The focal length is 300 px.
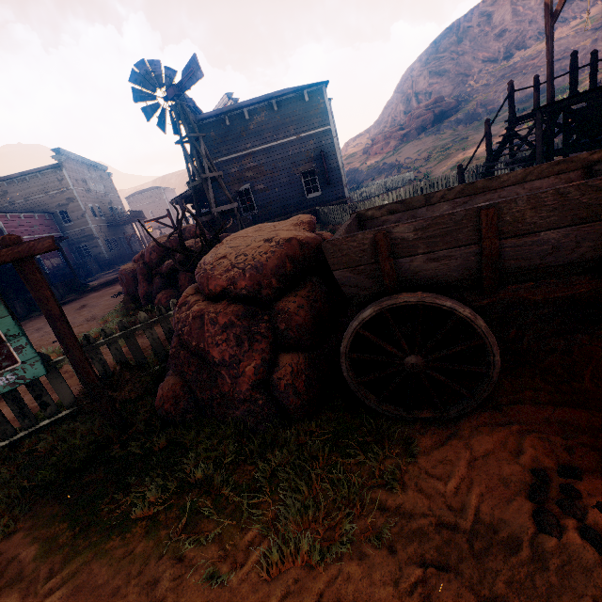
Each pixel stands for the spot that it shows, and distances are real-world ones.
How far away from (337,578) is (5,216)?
34587mm

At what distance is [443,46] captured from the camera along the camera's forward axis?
5791cm

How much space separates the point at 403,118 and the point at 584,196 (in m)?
68.4

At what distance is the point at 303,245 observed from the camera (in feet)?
10.5

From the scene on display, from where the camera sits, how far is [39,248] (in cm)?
293

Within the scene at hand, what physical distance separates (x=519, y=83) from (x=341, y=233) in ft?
180

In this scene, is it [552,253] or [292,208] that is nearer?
[552,253]

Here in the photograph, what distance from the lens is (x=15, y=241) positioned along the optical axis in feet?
9.41

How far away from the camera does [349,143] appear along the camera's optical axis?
69000 millimetres

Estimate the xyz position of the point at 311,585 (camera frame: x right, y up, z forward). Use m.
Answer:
(0.06, -1.58, 1.67)

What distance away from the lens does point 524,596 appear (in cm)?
143

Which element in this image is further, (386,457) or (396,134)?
(396,134)

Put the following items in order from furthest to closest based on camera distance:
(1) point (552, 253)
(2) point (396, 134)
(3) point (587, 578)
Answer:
(2) point (396, 134), (1) point (552, 253), (3) point (587, 578)

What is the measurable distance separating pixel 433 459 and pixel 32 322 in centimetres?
1717

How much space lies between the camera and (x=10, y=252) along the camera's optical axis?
282 cm

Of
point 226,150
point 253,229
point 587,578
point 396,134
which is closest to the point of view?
point 587,578

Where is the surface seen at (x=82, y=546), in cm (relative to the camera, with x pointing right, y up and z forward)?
(-166, -187, 229)

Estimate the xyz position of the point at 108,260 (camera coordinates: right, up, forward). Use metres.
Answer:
(-21.67, 4.61, 33.91)

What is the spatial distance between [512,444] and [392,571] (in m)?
1.20

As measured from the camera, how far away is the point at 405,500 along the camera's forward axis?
1954mm

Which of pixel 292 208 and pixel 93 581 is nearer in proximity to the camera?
pixel 93 581

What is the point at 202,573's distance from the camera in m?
1.88

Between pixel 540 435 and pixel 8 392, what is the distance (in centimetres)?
568
